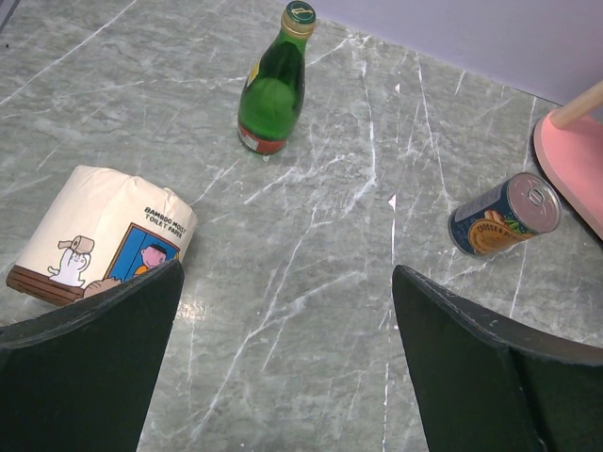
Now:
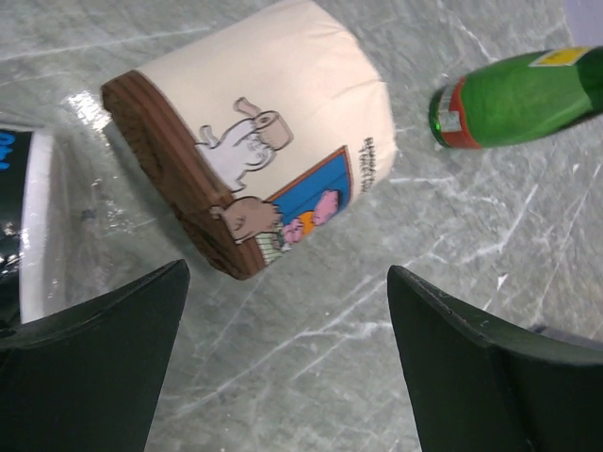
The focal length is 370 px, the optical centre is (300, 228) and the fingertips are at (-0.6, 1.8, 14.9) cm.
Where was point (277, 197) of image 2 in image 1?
[109, 273]
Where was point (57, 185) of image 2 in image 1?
out of view
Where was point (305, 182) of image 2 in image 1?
[121, 255]
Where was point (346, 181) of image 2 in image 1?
[152, 237]
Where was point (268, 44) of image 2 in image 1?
[63, 206]
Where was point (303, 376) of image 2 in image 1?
[270, 363]
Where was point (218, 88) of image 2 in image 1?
[47, 245]
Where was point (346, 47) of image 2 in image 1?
[102, 177]
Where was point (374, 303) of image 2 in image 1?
[291, 284]
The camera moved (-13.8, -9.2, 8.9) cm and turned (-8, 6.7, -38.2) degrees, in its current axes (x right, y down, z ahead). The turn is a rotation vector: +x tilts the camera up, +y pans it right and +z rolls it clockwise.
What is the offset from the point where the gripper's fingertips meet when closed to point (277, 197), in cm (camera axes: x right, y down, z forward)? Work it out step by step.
Match in image 1: (109, 273)
Lens distortion: small
Without the rotation = (109, 273) rotated by (8, -6.7, 38.2) degrees = (81, 73)
Parallax in x = 81 - 277 = -196 px
Pixels from centre = 81 - 300 = -219 px
Depth = (focal length * move right - pixels from centre * move ahead) / parallax = (370 * (-13.8) - (-219) * 8.9) / (-196) = (-5106 - (-1949.1)) / (-196) = -3156.9 / (-196) = 16.1 cm
Right of the camera = (x - centre x) * depth / focal length = (277 - 300) * 16.1 / 370 = -1.0 cm
Down from the camera = (y - centre y) * depth / focal length = (197 - 228) * 16.1 / 370 = -1.3 cm
From the fingertips = (right, down, depth) - fingertips = (-1.0, -1.3, 16.1) - (-0.6, 1.8, 14.9) = (-0.4, -3.1, 1.2) cm
Between the fingers? no
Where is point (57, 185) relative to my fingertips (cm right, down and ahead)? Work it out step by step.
Match in image 1: out of view, so can't triangulate
Depth by eye: about 13.7 cm
Right of the camera = (x - centre x) * depth / focal length = (57 - 300) * 13.7 / 370 = -9.0 cm
Down from the camera = (y - centre y) * depth / focal length = (185 - 228) * 13.7 / 370 = -1.6 cm
From the fingertips = (right, down, depth) - fingertips = (-9.0, -1.6, 13.7) - (-0.6, 1.8, 14.9) = (-8.4, -3.4, -1.2) cm
Between the fingers? no
